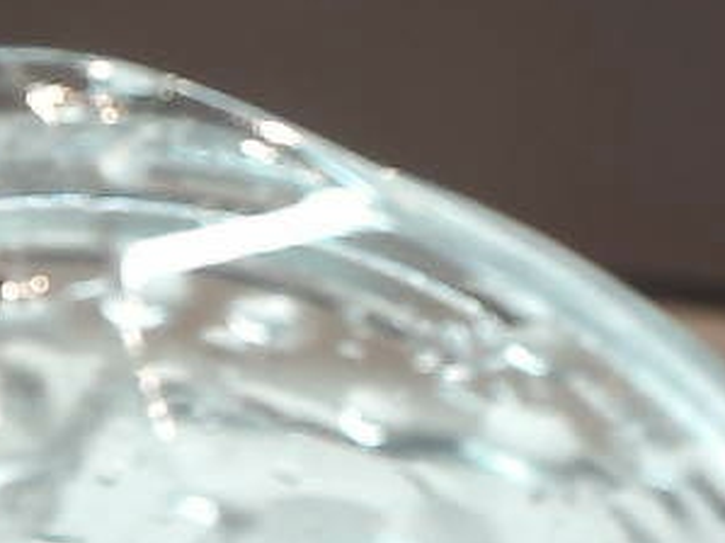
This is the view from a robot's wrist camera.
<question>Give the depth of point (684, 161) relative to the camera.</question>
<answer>19.9 inches</answer>
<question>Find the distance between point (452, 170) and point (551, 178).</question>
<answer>1.7 inches</answer>
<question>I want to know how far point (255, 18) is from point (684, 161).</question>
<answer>7.8 inches</answer>
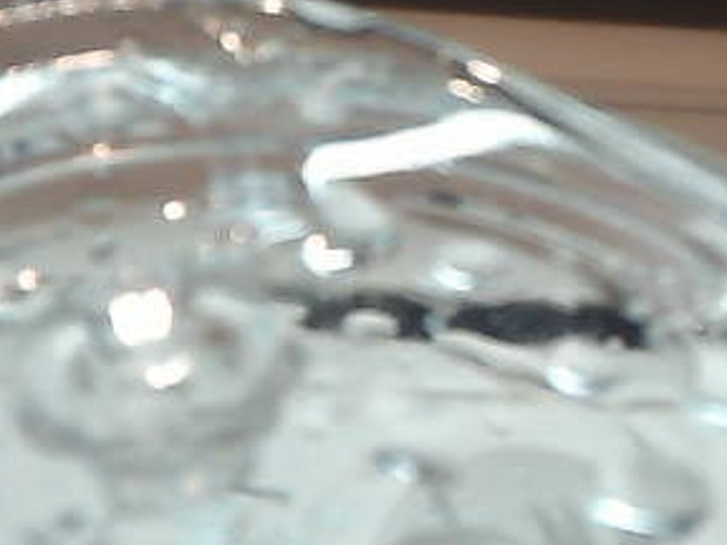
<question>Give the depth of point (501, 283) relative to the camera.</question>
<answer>9.9 inches</answer>
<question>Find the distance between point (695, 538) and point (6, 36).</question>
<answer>8.8 inches</answer>
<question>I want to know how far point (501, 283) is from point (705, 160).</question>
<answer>3.0 inches</answer>
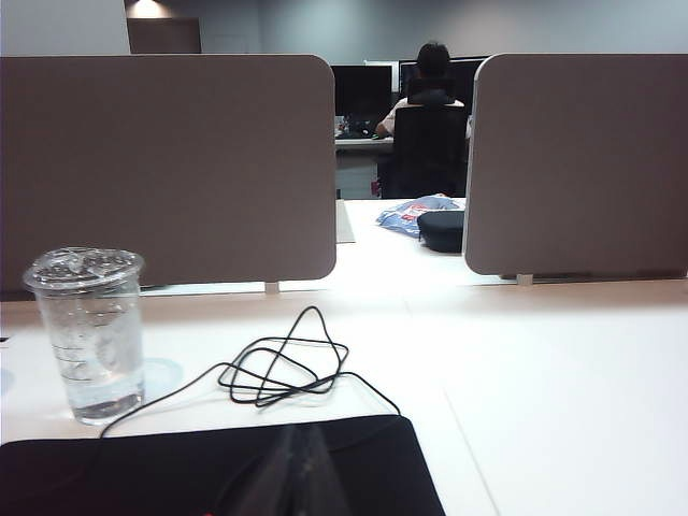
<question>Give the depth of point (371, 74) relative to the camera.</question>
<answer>162.6 inches</answer>
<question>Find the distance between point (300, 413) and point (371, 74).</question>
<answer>158.9 inches</answer>
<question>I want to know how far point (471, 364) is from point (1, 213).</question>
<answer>26.5 inches</answer>
